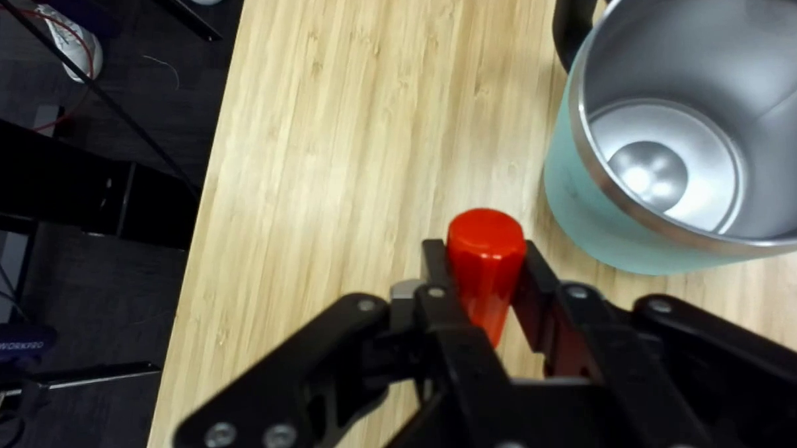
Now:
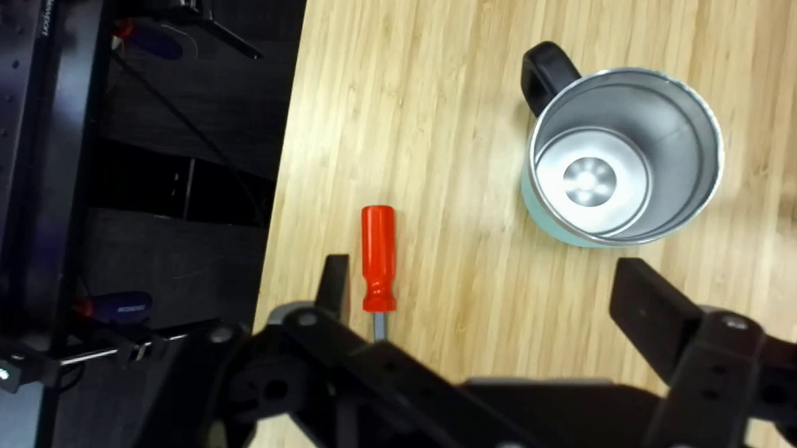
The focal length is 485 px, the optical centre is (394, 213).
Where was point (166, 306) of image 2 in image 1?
[129, 357]
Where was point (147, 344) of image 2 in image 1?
[11, 392]
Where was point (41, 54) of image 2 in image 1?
out of view
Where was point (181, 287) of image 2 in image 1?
[146, 336]
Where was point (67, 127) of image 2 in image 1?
out of view
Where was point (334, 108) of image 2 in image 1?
[287, 63]
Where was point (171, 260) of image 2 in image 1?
[137, 304]
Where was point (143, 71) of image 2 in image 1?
[120, 102]
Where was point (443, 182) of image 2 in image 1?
[434, 153]
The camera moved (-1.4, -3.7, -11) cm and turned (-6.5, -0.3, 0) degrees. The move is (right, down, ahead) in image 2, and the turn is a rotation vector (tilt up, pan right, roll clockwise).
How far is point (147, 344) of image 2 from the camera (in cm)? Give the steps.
Match in image 1: (11, 392)
Lens distortion: small
With the camera's turn undone = (11, 392) rotated by (6.5, 0.3, 0) degrees = (28, 331)
Shift in x = 28 - 147 = -119 px
Pixels from centre = 28 - 394 = -366 px
Depth = (focal length × move right - pixels from centre × move ahead) / shift = (485 × (-1.4) - (-366) × (-11)) / (-119) = (-679 - 4026) / (-119) = -4705 / (-119) = 39.5 cm
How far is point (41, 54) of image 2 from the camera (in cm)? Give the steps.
Match in image 1: out of view, so can't triangulate
Depth ≈ 34.9 cm
